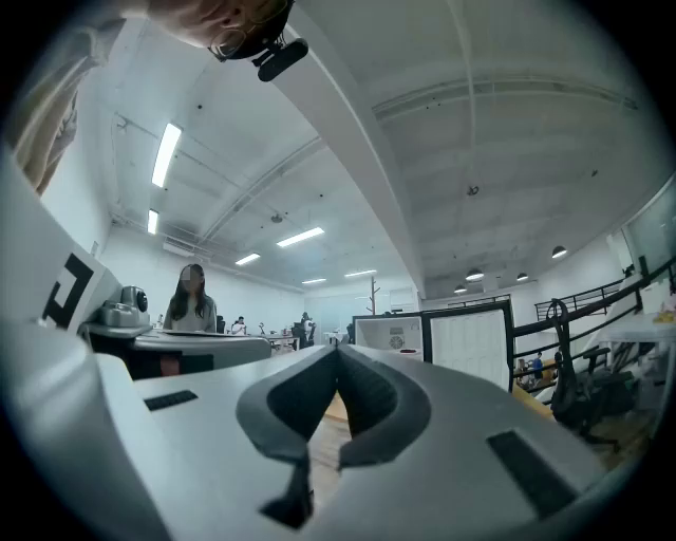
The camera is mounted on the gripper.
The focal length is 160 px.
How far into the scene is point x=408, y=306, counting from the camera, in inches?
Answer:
Point x=408, y=306 sits about 205.2 inches away.
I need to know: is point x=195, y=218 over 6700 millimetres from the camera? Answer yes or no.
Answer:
no
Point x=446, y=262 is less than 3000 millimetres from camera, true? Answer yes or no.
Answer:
no
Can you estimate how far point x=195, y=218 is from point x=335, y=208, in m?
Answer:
~3.362 metres
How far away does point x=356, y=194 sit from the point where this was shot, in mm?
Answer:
Approximately 2997 millimetres.
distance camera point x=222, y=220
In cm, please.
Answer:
Somewhere near 316.2 centimetres.
